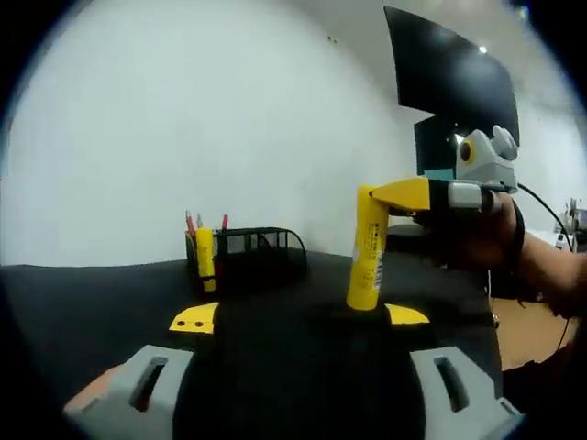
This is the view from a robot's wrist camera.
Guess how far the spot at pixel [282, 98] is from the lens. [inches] 29.0 in
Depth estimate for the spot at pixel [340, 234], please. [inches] 42.2 in
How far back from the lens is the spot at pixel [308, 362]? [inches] 5.7 in
